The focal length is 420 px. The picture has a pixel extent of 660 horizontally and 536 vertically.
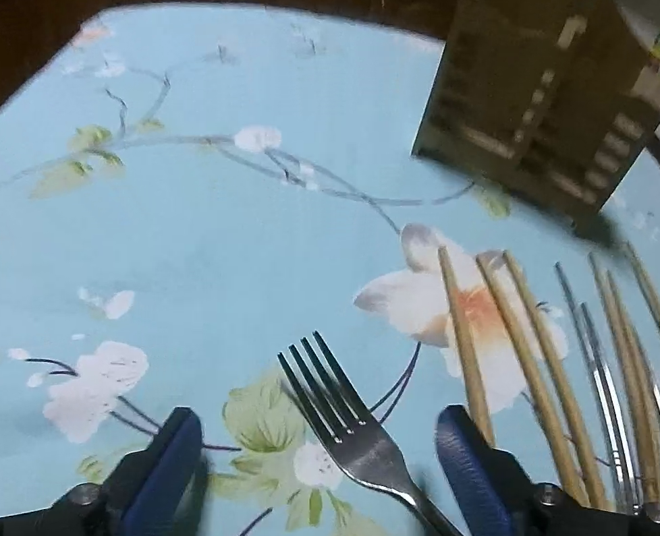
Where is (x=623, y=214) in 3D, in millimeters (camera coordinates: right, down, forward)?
(273, -56, 317)

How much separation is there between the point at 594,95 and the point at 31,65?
1484 millimetres

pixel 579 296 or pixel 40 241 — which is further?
pixel 579 296

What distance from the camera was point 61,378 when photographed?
0.436 ft

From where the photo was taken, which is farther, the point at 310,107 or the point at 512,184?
the point at 310,107

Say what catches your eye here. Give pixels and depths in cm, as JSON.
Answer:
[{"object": "worktop", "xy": [200, 241], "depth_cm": 19.2}, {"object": "steel fork", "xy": [355, 442], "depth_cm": 14.4}]

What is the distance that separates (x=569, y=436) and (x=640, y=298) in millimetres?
151

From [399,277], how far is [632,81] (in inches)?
9.13

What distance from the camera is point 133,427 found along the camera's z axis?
0.129 meters

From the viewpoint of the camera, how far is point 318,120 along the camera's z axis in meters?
0.289

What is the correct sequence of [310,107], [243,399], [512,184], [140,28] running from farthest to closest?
[140,28] > [310,107] > [512,184] > [243,399]

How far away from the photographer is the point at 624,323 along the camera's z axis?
219 millimetres

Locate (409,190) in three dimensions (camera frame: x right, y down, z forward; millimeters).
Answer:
(49, -48, 253)

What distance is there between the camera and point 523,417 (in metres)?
0.165

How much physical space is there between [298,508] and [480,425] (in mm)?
82

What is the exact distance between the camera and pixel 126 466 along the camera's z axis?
81 millimetres

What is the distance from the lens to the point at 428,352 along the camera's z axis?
6.98 inches

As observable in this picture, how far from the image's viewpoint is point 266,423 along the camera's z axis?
14.2 cm
